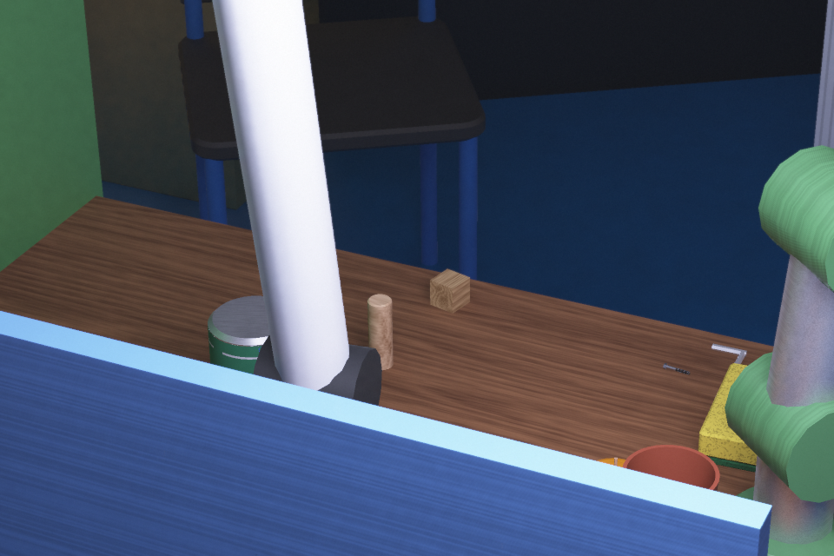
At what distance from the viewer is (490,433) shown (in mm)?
1696

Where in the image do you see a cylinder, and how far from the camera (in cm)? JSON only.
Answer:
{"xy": [380, 327], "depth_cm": 175.7}

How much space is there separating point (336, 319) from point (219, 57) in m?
1.940

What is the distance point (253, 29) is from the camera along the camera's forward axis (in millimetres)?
1178

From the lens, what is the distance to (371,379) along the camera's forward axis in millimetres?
1409

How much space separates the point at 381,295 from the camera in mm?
1760

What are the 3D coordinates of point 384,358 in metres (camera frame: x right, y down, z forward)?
(-0.028, 0.070, 1.773)

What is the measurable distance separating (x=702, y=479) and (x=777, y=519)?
0.240 feet

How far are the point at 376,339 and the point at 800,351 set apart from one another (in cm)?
44.9

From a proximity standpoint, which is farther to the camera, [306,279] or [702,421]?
[702,421]

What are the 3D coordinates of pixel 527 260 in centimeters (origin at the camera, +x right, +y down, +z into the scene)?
(19.5, -3.1, 359.4)

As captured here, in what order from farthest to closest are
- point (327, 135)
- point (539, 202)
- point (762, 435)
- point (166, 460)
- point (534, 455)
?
point (539, 202), point (327, 135), point (762, 435), point (166, 460), point (534, 455)

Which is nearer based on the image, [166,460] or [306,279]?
[166,460]

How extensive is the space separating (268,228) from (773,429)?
0.411 m

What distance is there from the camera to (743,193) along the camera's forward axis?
3.800 meters

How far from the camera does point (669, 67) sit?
4.190 metres

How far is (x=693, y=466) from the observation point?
1.475 metres

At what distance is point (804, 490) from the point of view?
146.0 centimetres
